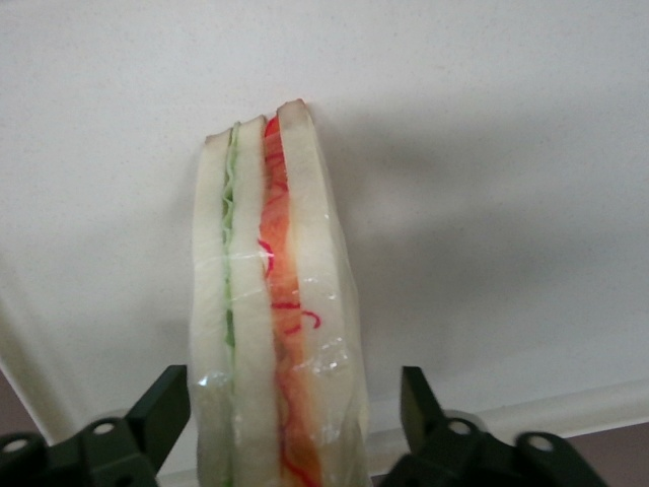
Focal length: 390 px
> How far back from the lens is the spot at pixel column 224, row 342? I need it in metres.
0.109
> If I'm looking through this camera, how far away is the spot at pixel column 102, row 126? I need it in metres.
0.162
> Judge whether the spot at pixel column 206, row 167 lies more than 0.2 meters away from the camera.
No
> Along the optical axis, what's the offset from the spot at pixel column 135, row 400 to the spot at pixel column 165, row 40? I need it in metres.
-0.059
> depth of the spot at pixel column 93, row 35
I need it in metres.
0.151
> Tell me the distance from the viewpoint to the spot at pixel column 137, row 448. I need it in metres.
0.101
